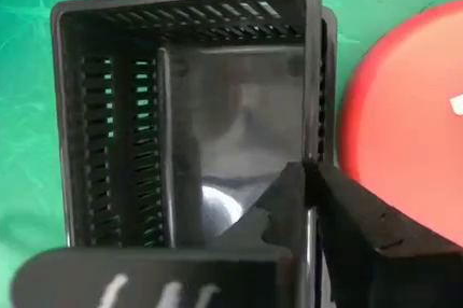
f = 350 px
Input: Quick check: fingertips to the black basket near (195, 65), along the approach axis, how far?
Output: I'd say 11.1 centimetres.
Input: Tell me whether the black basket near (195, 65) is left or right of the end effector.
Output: Left, that's it.
